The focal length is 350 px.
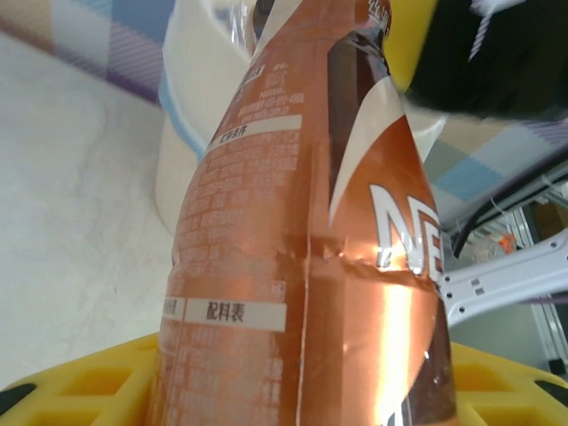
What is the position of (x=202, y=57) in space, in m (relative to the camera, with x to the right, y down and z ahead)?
(-0.056, -0.115, 0.254)

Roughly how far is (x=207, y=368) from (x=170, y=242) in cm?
43.2

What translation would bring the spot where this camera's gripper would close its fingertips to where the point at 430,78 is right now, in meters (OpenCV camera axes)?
(0.063, -0.092, 0.052)

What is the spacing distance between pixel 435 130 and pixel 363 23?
0.876ft

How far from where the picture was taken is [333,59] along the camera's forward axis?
0.062 metres

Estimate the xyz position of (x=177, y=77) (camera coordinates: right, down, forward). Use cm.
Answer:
(-8.4, -11.4, 28.9)

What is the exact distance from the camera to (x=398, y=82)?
0.471 ft

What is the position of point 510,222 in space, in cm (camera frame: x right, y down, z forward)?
(58.9, 2.1, 87.7)

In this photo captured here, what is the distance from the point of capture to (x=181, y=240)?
65mm

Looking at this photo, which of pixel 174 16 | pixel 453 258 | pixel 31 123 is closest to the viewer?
pixel 174 16

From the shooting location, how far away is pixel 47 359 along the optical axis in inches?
13.49

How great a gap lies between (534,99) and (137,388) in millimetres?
134

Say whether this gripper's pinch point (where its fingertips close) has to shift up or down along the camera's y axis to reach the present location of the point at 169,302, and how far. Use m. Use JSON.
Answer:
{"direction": "up", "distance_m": 0.020}

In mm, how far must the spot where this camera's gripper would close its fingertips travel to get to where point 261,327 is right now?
49

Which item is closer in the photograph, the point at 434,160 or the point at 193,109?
the point at 193,109

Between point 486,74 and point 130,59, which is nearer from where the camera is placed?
point 486,74

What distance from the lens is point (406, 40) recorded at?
139 millimetres

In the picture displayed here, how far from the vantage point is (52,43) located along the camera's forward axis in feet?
1.845

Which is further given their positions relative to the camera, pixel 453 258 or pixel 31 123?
pixel 453 258

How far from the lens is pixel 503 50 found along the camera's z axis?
126mm

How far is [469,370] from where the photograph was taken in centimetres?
6.6

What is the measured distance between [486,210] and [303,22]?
0.713 m

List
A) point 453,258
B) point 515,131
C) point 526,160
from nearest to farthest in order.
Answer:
point 515,131, point 526,160, point 453,258

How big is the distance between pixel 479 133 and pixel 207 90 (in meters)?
0.482

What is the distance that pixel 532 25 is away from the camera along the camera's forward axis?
0.384 ft

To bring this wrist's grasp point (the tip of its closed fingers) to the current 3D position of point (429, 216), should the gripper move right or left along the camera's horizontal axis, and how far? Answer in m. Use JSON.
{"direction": "right", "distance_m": 0.024}

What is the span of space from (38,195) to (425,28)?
1.477 feet
